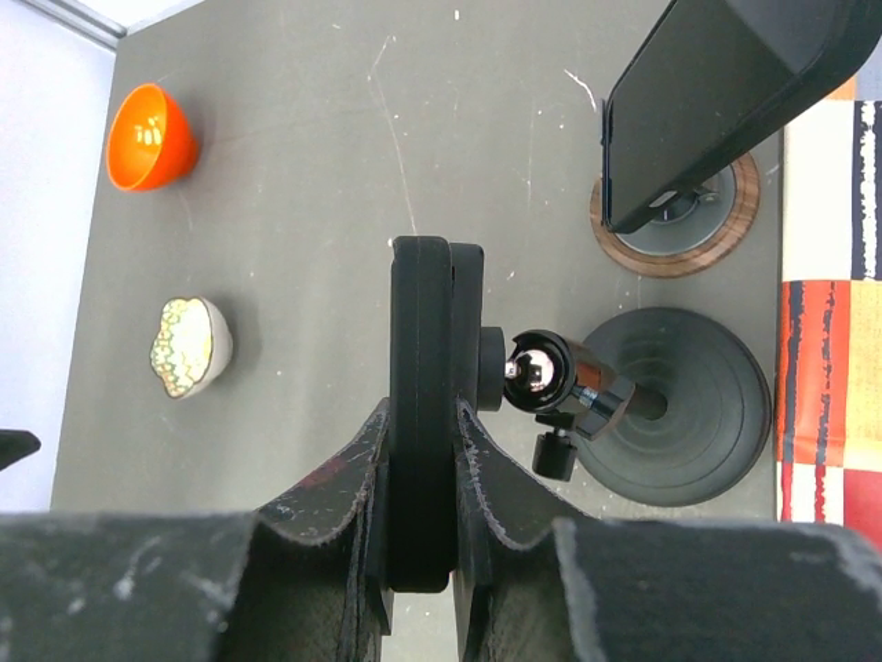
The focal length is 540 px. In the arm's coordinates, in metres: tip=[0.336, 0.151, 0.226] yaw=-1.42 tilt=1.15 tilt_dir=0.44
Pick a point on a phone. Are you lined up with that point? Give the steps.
Phone: pixel (418, 317)
Going straight down, the gripper lands at: (614, 426)
Offset right in the image ≈ 0.020 m (measured parallel to the ground, though from here the point appears left of the landing spot)
Offset up in the image ≈ 0.016 m
Image right, in the arm's axes = (cos(yaw), sin(yaw)) = (cos(-1.42), sin(-1.42)) = (0.150, -0.989)
Image up, in the arm's axes = (-sin(yaw), cos(yaw)) = (0.989, 0.150)
Move = offset right * image right + offset up * image up = 0.020 * (0.150, -0.989) + 0.016 * (0.989, 0.150) = (0.019, -0.017) m
Goal = tip + move = (0.336, 0.151) + (0.019, -0.017) = (0.355, 0.134) m
Distance to move = sqrt(0.019^2 + (-0.017)^2) = 0.025 m
Lined up (within 0.02 m)? 0.025 >= 0.02, so no
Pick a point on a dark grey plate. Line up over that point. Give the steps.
Dark grey plate: pixel (675, 442)
Going straight down, the gripper lands at: (614, 426)
Offset right in the image ≈ 0.032 m
Offset up in the image ≈ -0.009 m
Image right, in the arm's axes = (cos(yaw), sin(yaw)) = (cos(-1.42), sin(-1.42)) = (0.150, -0.989)
Image up, in the arm's axes = (-sin(yaw), cos(yaw)) = (0.989, 0.150)
Move = offset right * image right + offset up * image up = 0.032 * (0.150, -0.989) + (-0.009) * (0.989, 0.150) = (-0.004, -0.033) m
Goal = tip + move = (0.336, 0.151) + (-0.004, -0.033) = (0.332, 0.118) m
Distance to move = sqrt((-0.004)^2 + (-0.033)^2) = 0.033 m
Lined up already (within 0.02 m)? 0.033 >= 0.02, so no
